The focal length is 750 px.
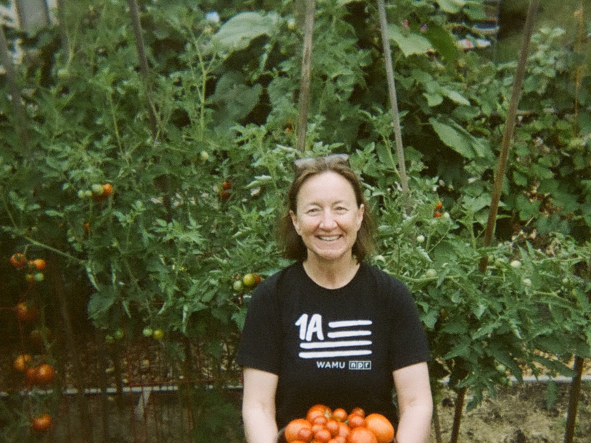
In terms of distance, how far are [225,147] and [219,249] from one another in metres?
0.32

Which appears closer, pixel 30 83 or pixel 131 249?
pixel 131 249

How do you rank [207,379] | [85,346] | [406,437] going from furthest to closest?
1. [85,346]
2. [207,379]
3. [406,437]

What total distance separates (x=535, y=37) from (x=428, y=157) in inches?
43.6

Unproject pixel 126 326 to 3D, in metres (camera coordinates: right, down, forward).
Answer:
(-0.53, 0.33, 2.39)

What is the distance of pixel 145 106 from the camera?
269 cm

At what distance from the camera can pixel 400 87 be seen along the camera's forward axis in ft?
11.3

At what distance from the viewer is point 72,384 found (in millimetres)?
3267

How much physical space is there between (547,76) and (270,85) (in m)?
1.42

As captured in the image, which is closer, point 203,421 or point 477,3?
point 203,421

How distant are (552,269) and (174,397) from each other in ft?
5.96

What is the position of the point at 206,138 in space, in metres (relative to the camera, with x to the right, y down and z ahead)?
(-0.28, -0.27, 2.45)

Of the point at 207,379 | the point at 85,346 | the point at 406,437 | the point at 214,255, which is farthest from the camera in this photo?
the point at 85,346

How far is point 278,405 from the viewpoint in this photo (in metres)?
1.94

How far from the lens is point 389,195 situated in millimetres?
2549

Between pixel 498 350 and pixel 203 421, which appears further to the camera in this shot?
pixel 203 421

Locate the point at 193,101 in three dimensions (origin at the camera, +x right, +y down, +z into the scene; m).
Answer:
(-0.33, -0.39, 2.48)

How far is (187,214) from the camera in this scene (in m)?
2.35

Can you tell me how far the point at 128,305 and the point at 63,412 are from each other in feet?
2.72

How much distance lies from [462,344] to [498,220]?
75.9 inches

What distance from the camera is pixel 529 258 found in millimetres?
2040

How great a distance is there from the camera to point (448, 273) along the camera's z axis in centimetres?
200

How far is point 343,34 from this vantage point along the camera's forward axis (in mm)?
3333
